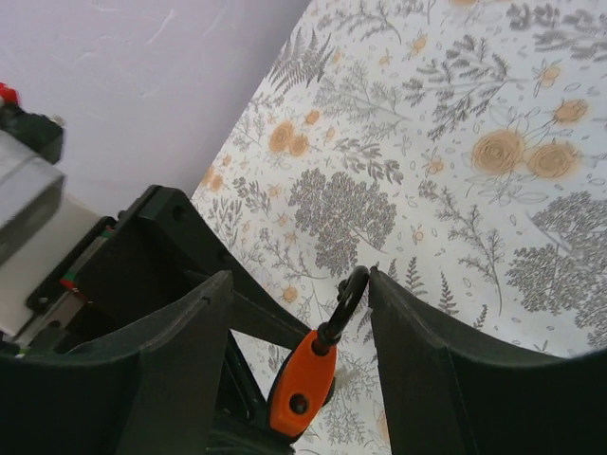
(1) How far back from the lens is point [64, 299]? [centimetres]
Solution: Estimated at 15.3cm.
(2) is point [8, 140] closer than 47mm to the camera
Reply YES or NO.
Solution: NO.
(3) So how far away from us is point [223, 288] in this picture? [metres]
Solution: Close to 0.129m.
